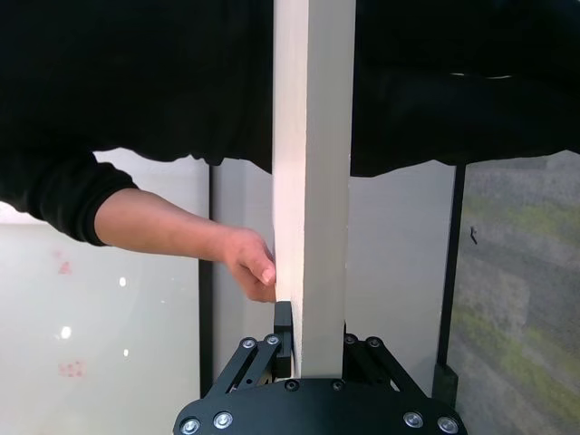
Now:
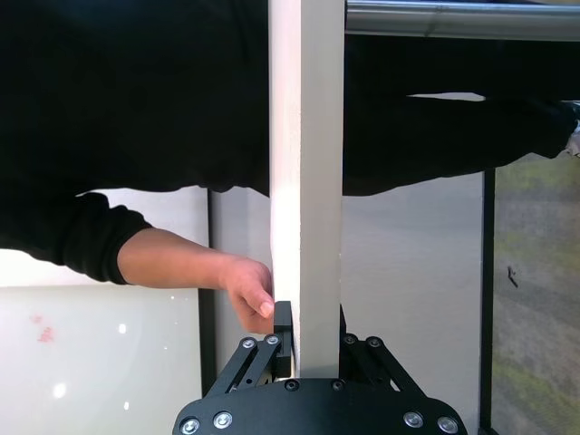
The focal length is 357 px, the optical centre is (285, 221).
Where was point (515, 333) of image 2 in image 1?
[471, 284]
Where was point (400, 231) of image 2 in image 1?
[379, 191]
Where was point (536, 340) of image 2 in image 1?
[487, 288]
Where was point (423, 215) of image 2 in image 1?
[401, 178]
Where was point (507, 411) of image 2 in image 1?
[460, 349]
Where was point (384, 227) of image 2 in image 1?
[365, 187]
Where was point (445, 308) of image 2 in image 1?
[415, 261]
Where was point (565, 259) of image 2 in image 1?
[514, 219]
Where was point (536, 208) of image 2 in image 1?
[497, 175]
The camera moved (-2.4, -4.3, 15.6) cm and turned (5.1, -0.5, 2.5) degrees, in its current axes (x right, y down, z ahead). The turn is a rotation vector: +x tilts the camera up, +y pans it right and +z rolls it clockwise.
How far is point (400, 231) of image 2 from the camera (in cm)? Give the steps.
Match in image 1: (379, 191)
Lens distortion: small
Without the rotation = (379, 191) rotated by (-5.1, 0.5, -2.5) degrees = (381, 219)
Parallax in x = 381 − 400 = -19 px
Pixels from centre = 381 − 285 = 96 px
Depth = (focal length × move right − pixels from centre × move ahead) ÷ parallax = (357 × (-2.4) − 96 × 15.6) ÷ (-19) = (-856.8 − 1497.6) ÷ (-19) = -2354.4 ÷ (-19) = 123.9 cm
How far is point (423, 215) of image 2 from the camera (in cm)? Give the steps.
Match in image 1: (401, 178)
Lens distortion: small
Without the rotation = (401, 178) rotated by (-5.1, 0.5, -2.5) degrees = (402, 205)
Parallax in x = 402 − 423 = -21 px
Pixels from centre = 402 − 285 = 117 px
Depth = (focal length × move right − pixels from centre × move ahead) ÷ parallax = (357 × (-2.4) − 117 × 15.6) ÷ (-21) = (-856.8 − 1825.2) ÷ (-21) = -2682 ÷ (-21) = 127.7 cm
